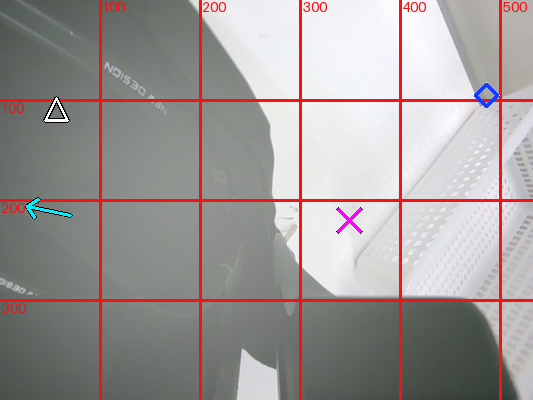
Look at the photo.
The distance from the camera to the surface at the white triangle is 0.181 m.
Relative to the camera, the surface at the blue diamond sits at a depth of 0.435 m.
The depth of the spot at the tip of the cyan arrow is 0.185 m.
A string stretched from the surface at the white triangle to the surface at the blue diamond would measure 0.488 m.
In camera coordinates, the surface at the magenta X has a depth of 0.351 m.
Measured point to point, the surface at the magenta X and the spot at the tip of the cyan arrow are 0.279 m apart.
